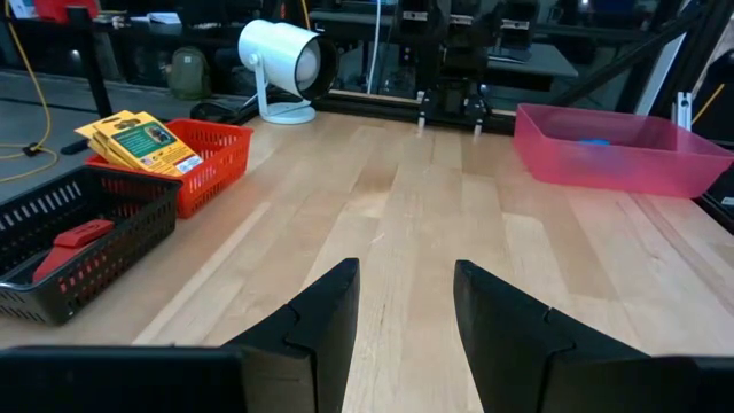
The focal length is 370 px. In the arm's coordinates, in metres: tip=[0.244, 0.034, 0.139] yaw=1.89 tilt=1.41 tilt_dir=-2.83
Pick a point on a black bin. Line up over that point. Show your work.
Black bin: at (126, 199)
Spot straight below the gripper: below the image
Error right in the image: about -0.248 m
Error up in the image: about 0.243 m
Image right, in the arm's axes = (cos(yaw), sin(yaw)) = (cos(1.89), sin(1.89)) = (-0.314, 0.949)
Image up, in the arm's axes = (-sin(yaw), cos(yaw)) = (-0.949, -0.314)
Move = error right * image right + error up * image up = -0.248 * (-0.314, 0.949) + 0.243 * (-0.949, -0.314) = (-0.153, -0.312) m
Target = tip + move = (0.244, 0.034) + (-0.153, -0.312) = (0.091, -0.278) m
Length of the move = sqrt((-0.153)^2 + (-0.312)^2) = 0.347 m
Lined up already (within 0.02 m)? 0.347 >= 0.02, so no
